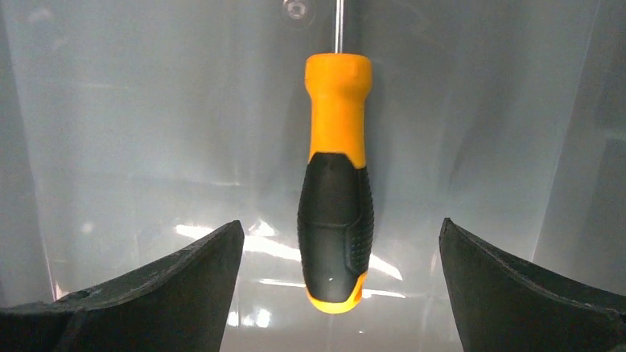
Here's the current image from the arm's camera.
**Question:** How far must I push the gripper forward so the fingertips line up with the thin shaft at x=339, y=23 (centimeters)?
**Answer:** 6.3

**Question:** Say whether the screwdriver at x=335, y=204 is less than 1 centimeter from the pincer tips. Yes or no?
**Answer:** No.

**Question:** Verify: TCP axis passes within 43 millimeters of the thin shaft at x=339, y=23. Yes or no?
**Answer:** No.

